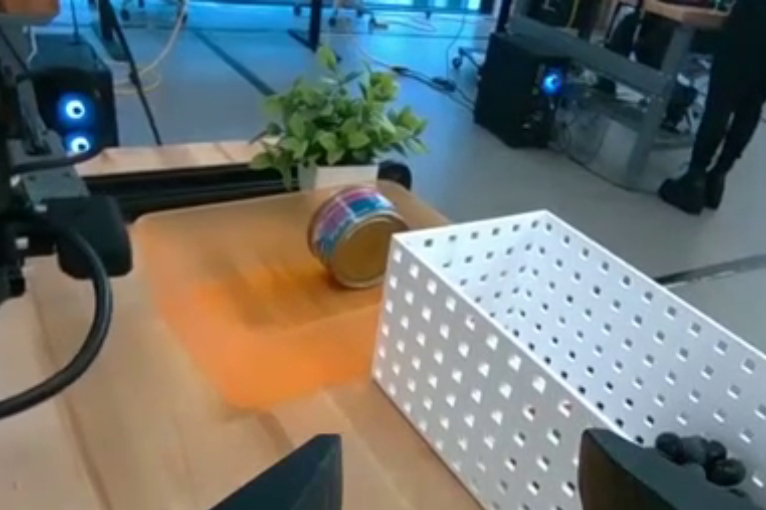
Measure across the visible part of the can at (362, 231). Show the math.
True size ~ 7.6 cm
Edges: (328, 266), (391, 203)
Size in pixels = sqrt((391 - 328)**2 + (266 - 203)**2) = 89 px
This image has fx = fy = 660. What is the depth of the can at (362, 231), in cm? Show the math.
Depth = focal length * true size / size in pixels = 660 * 7.6 / 89 = 56.4 cm
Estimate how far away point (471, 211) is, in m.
2.77
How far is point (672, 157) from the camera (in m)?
3.58
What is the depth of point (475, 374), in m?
0.39
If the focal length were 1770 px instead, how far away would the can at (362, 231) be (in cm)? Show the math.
Depth = focal length * true size / size in pixels = 1770 * 7.6 / 89 = 151.1 cm
